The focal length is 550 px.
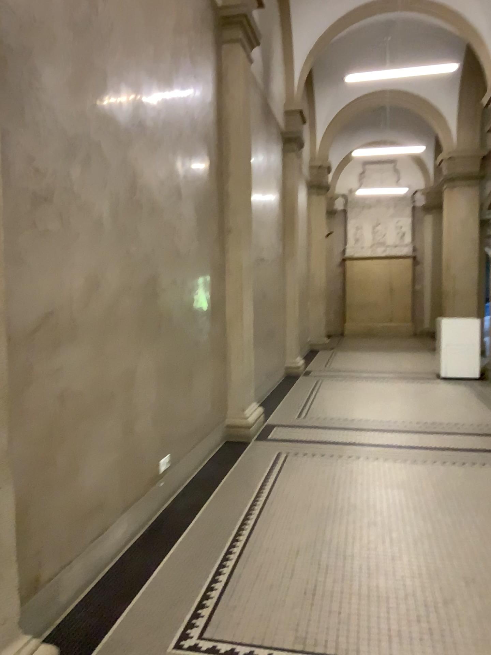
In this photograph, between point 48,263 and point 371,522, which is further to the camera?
point 371,522

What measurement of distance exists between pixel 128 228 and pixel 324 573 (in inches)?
87.2

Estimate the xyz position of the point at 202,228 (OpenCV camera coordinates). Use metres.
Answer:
(-0.39, -0.85, 4.76)

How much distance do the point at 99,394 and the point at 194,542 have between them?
3.55ft

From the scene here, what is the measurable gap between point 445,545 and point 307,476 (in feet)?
4.44

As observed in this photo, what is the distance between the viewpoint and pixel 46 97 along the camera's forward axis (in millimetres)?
2414

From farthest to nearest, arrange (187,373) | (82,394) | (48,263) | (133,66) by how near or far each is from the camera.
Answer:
(187,373) → (133,66) → (82,394) → (48,263)

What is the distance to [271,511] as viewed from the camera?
144 inches

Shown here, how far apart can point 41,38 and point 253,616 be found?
2733 mm

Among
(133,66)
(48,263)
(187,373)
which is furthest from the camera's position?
(187,373)

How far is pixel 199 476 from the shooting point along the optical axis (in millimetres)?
4359

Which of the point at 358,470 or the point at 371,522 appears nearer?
the point at 371,522

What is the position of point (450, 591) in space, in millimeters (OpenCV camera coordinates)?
(1004, 1308, 2699)

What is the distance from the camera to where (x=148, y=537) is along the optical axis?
3.36m

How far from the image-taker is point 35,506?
2.35 m

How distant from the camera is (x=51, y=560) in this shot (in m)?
2.47

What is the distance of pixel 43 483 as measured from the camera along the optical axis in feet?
7.88

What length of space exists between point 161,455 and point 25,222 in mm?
2074

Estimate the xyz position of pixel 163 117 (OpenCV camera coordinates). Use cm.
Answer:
(-58, -146, 384)

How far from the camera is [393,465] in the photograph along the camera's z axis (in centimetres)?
459

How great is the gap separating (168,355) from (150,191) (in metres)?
1.16

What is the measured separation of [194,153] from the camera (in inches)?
178
